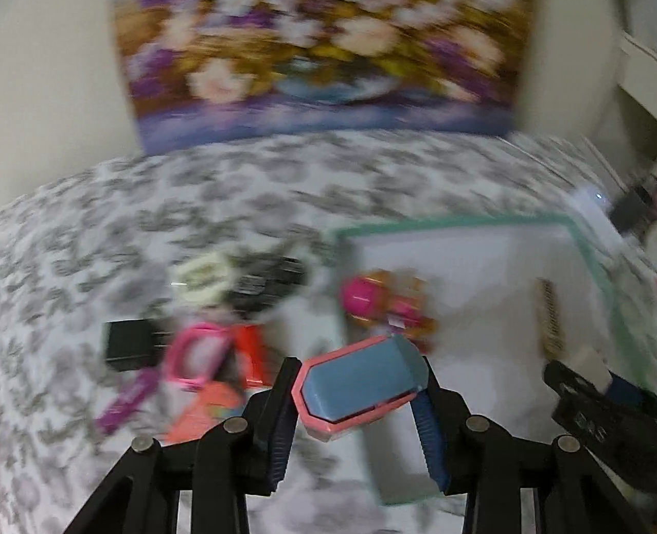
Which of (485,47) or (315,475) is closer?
(315,475)

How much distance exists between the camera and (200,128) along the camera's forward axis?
414mm

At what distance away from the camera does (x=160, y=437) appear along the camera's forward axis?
0.212 meters

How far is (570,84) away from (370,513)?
73.6cm

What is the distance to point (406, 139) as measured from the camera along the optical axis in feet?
1.381

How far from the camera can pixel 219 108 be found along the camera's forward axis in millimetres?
396

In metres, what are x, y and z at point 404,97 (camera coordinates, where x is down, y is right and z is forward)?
(-0.244, 0.104, 0.397)

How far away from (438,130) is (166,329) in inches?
17.69

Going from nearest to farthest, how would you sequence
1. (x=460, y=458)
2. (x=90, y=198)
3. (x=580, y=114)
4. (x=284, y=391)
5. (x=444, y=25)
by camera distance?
1. (x=460, y=458)
2. (x=284, y=391)
3. (x=444, y=25)
4. (x=90, y=198)
5. (x=580, y=114)

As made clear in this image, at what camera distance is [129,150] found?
1.447 ft

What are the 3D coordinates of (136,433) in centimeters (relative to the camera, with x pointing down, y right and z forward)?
(14.2, -17.3, 21.2)

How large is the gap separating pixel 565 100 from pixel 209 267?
2.255 feet

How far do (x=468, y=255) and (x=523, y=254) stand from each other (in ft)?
0.232

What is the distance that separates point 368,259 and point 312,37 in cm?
30.0

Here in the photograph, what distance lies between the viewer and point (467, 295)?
0.276 metres

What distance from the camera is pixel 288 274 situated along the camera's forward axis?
0.916 feet

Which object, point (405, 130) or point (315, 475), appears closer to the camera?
point (315, 475)

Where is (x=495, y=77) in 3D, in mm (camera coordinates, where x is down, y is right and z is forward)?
(-287, 240, 360)

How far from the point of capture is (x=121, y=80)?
0.351 metres

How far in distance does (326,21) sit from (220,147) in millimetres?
232

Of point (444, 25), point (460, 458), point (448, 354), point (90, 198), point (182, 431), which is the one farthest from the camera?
point (90, 198)

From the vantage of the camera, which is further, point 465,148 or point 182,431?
point 465,148

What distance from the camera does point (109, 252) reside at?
0.327 m
